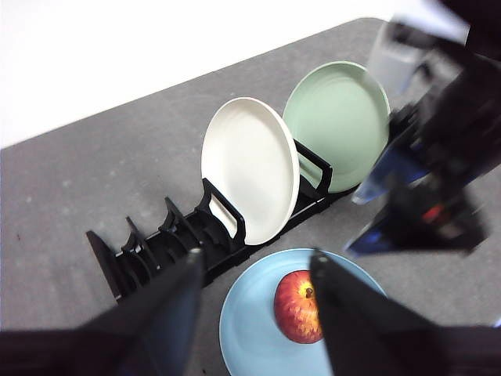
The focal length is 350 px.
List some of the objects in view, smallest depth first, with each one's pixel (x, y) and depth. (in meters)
- red apple: [295, 307]; 0.372 m
- light blue plate: [252, 343]; 0.408 m
- black dish rack: [126, 271]; 0.473 m
- white plate: [249, 153]; 0.495 m
- light green plate: [337, 110]; 0.549 m

